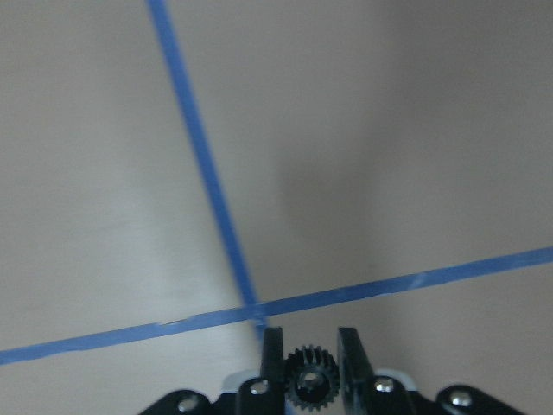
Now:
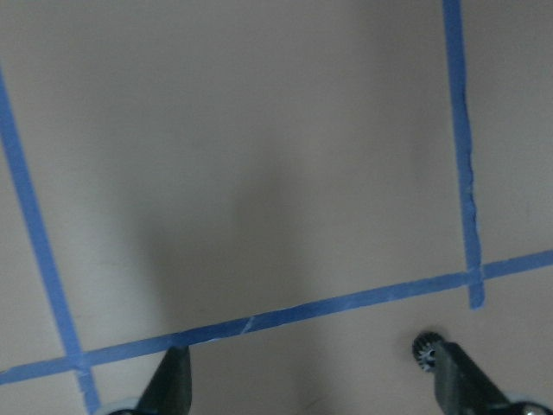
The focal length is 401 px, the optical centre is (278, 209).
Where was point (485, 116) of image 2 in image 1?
out of view
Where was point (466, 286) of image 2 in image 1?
out of view
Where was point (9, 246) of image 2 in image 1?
[130, 204]
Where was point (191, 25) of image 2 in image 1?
out of view
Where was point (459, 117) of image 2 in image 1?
out of view
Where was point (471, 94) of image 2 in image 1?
out of view
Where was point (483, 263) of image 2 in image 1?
out of view
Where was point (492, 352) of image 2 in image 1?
out of view
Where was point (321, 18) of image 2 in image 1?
out of view
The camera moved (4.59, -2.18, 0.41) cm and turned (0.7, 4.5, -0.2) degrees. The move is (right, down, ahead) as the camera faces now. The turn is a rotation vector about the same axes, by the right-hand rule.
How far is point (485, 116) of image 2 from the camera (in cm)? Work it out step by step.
In image 1: out of view, so can't triangulate
Estimated depth ≈ 22.5 cm
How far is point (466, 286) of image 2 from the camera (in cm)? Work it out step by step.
In image 1: out of view, so can't triangulate
Estimated depth ≈ 24.3 cm
